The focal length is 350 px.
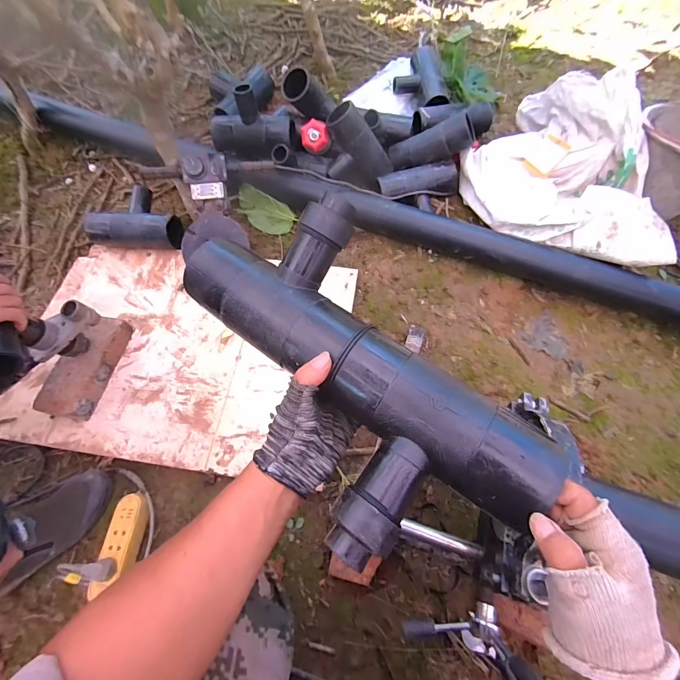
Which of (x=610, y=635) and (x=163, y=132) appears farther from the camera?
(x=163, y=132)

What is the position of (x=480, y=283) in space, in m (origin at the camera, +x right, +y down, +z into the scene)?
(0.375, -0.153, 0.918)

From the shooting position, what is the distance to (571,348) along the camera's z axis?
868mm

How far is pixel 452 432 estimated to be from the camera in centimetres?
30.2

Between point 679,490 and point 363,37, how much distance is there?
71.17 inches

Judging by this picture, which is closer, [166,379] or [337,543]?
[337,543]

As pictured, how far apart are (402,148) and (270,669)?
1.127m

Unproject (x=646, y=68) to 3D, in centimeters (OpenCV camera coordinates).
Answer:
(117.8, -104.4, 127.2)

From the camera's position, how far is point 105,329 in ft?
2.755

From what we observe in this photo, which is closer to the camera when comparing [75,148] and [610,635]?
[610,635]

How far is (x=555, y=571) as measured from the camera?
0.245 metres

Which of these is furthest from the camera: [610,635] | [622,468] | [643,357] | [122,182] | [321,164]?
[122,182]

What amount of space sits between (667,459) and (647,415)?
0.315 ft

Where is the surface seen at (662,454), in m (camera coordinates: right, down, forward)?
(0.724, 0.253, 0.780)

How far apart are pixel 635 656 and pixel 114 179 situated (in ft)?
4.920

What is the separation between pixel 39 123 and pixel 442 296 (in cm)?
144.7

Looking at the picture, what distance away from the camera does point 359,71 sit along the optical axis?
49.13 inches

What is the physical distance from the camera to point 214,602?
28.3cm

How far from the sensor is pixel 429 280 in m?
0.912

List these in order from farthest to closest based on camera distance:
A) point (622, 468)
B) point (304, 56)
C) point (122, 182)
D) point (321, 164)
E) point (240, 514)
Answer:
point (304, 56)
point (122, 182)
point (321, 164)
point (622, 468)
point (240, 514)

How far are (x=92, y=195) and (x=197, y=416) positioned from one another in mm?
845

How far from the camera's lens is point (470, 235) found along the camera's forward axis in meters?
0.905

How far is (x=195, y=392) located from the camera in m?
0.812
